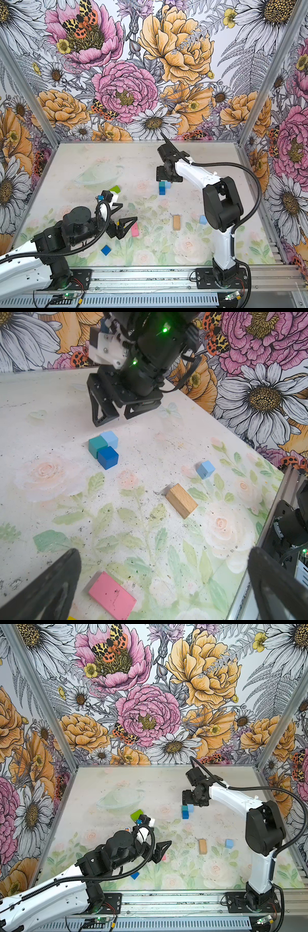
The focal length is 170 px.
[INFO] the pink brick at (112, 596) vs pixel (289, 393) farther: Pixel (289, 393)
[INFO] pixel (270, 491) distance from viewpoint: 48.5 cm
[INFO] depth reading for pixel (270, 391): 56.1 cm
